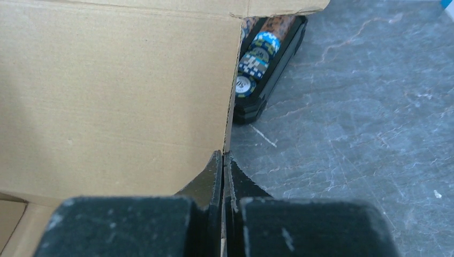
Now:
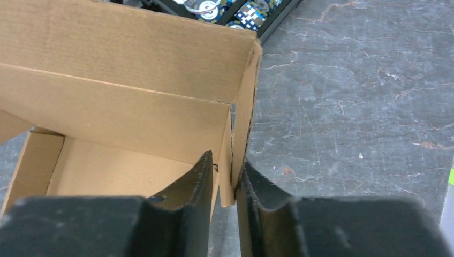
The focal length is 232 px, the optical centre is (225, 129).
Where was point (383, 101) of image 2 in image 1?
[429, 123]
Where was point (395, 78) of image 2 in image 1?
[429, 97]
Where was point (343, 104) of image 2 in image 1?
[383, 136]
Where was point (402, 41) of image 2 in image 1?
[415, 62]
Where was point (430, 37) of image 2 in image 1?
[443, 53]
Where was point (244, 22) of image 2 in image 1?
[247, 70]
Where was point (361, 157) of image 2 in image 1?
[439, 195]
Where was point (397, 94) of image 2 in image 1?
[441, 112]
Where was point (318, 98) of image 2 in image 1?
[351, 135]
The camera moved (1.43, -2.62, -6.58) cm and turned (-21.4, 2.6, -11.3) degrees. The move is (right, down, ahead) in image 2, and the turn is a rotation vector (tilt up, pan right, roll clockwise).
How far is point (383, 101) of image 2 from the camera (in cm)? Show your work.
In image 1: (429, 123)
Lens distortion: small
Without the rotation = (429, 123) rotated by (21.4, -2.6, 11.3) degrees = (426, 75)
Shift in x = 426 - 383 = 43 px
Pixels from centre = 426 - 225 = 201 px
Depth = (focal length * move right - pixels from centre * move ahead) / shift = (232 * 1.43 - 201 * (-6.58)) / 43 = (331.76 - (-1322.58)) / 43 = 1654.34 / 43 = 38.5 cm
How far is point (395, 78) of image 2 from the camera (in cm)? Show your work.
In image 1: (429, 97)
Lens distortion: small
Without the rotation = (429, 97) rotated by (21.4, -2.6, 11.3) degrees = (440, 48)
Shift in x = 440 - 395 = 45 px
Pixels from centre = 440 - 225 = 215 px
Depth = (focal length * move right - pixels from centre * move ahead) / shift = (232 * 1.43 - 215 * (-6.58)) / 45 = (331.76 - (-1414.7)) / 45 = 1746.46 / 45 = 38.8 cm
